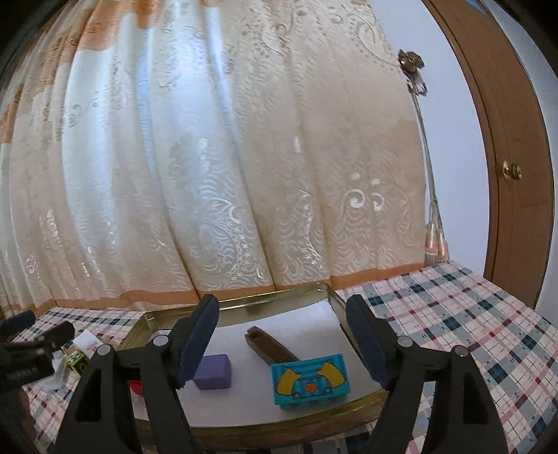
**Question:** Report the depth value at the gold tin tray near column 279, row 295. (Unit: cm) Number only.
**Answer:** 30.7

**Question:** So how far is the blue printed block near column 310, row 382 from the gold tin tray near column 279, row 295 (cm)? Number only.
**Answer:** 16.4

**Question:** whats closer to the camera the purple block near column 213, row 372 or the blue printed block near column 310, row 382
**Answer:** blue printed block

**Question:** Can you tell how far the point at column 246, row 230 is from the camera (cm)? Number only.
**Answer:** 32.9

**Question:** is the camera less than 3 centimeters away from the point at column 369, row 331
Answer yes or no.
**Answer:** No

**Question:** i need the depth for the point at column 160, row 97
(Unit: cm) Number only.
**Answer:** 26.5

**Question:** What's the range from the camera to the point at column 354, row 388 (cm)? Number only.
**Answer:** 16.3

